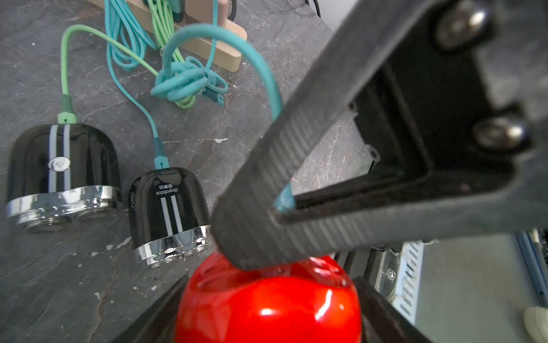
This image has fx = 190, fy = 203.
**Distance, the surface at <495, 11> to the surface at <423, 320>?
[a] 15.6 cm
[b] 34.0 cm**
b

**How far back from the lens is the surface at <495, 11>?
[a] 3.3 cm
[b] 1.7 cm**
a

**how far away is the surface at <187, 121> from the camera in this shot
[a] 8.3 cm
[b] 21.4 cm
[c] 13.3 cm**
b

